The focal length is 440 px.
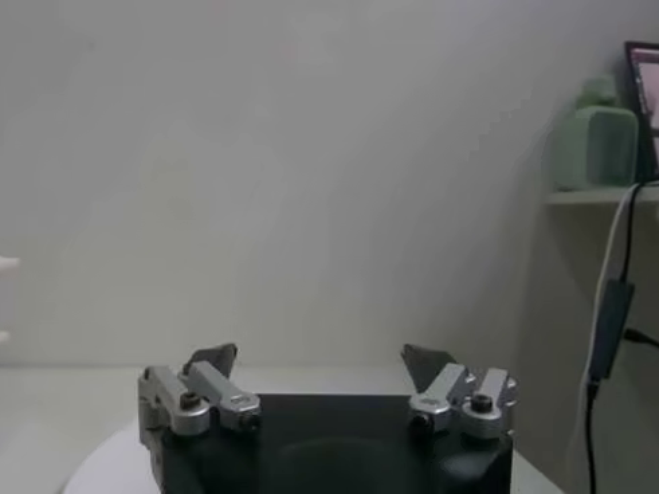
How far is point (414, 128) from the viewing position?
68.8 centimetres

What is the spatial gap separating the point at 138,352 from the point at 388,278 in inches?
15.55

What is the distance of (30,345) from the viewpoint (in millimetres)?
601

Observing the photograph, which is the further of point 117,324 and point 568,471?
point 568,471

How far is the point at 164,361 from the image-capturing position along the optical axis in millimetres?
640

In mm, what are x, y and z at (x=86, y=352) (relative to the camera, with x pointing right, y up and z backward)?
(-356, -154, -617)

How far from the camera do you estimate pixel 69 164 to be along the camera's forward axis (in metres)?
0.597

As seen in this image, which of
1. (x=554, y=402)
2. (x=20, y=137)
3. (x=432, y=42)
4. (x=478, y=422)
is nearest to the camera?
(x=478, y=422)

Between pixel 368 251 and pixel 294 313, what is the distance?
0.149 metres

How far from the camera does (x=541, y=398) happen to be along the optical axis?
0.771 m

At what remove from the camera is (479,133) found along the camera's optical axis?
0.710 metres

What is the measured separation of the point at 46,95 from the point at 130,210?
7.63 inches

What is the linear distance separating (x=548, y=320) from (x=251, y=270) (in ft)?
1.652

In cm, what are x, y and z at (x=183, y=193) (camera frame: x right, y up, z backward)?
(-21.4, 7.7, -62.8)

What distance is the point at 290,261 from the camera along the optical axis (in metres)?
0.666

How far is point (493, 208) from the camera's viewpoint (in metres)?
0.725

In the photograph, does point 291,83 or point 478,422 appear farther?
point 291,83

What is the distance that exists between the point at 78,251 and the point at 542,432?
31.89 inches

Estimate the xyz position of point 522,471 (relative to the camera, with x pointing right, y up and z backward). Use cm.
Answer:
(18.1, -21.1, -42.1)

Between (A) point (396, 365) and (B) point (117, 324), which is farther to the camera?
(A) point (396, 365)

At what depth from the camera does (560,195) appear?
0.724 m

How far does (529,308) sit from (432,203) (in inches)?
9.67

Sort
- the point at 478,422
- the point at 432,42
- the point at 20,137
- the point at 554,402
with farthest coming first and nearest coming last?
the point at 554,402 → the point at 432,42 → the point at 20,137 → the point at 478,422
